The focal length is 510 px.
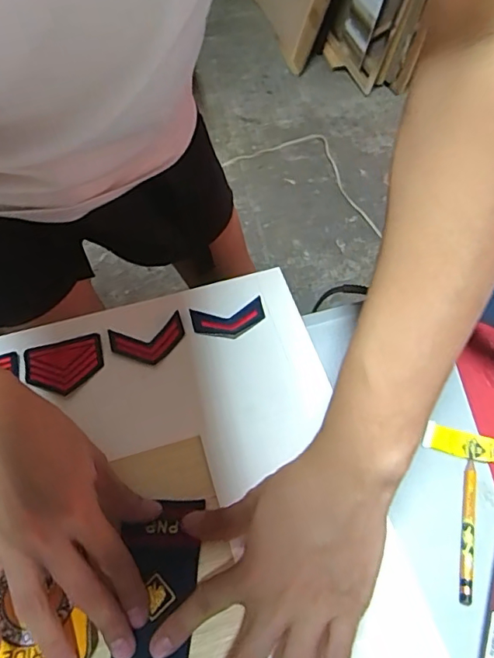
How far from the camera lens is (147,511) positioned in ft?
1.169

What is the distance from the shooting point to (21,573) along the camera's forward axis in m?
0.290

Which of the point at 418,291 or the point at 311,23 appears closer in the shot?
the point at 418,291

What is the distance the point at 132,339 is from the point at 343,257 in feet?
3.360

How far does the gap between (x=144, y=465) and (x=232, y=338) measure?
0.420 feet

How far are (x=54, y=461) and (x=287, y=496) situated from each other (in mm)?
142

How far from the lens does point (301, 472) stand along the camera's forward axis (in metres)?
0.299

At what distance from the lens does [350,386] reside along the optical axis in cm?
28.3

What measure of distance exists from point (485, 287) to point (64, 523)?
0.266 m

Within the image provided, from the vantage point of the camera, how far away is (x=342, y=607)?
290 mm

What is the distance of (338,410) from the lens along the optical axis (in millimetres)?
290

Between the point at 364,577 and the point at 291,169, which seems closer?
the point at 364,577

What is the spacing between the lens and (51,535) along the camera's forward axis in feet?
0.974

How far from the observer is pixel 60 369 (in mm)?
422

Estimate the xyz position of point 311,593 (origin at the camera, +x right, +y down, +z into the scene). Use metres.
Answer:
(0.036, 0.151, 0.288)

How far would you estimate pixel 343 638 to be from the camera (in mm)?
286

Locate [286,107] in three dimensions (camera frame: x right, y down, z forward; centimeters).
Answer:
(13.4, -75.8, 173.3)

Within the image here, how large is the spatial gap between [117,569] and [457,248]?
27.4 centimetres

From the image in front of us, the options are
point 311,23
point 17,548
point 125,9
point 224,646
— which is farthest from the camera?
point 311,23

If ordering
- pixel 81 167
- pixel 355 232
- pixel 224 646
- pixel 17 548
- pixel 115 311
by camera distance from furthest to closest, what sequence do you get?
pixel 355 232, pixel 115 311, pixel 81 167, pixel 224 646, pixel 17 548

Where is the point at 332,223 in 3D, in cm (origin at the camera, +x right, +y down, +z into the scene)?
(24.3, -29.8, 143.6)

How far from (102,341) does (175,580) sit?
20.0 centimetres

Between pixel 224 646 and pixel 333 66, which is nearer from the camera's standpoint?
pixel 224 646
